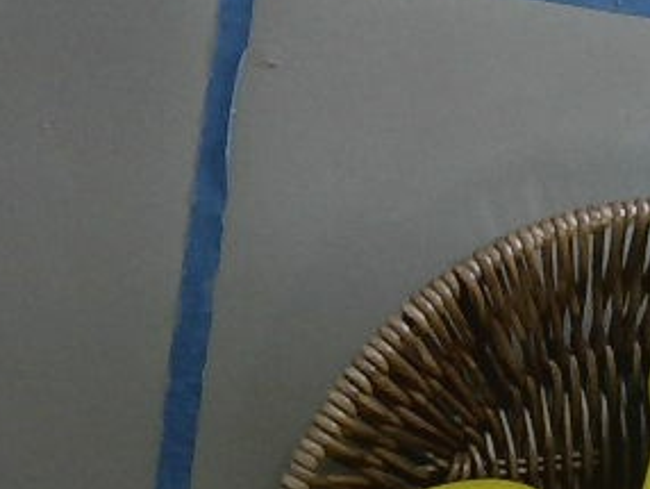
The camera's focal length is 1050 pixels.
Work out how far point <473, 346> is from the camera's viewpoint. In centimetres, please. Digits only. 28
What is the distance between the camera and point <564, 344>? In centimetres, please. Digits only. 29
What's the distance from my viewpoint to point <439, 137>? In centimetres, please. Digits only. 31
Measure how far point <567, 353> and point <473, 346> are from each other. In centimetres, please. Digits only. 3
